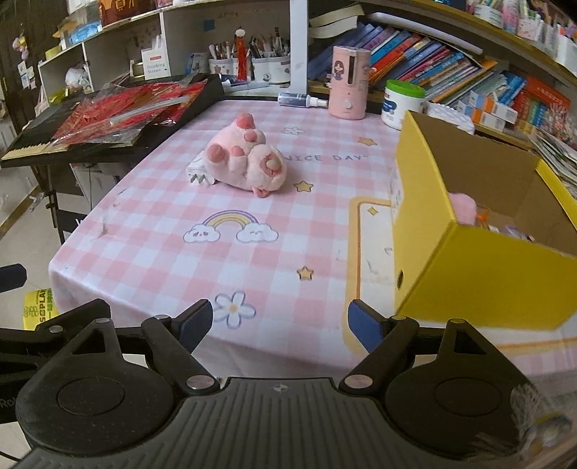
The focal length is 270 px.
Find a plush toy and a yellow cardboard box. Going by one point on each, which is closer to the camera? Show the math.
Plush toy: at (239, 158), depth ≈ 30.8 cm
Yellow cardboard box: at (485, 277), depth ≈ 16.0 cm
Compare the depths: 16.0 < 30.8
Answer: yellow cardboard box
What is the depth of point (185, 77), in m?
0.57
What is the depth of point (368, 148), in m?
0.45
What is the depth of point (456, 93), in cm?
54.2
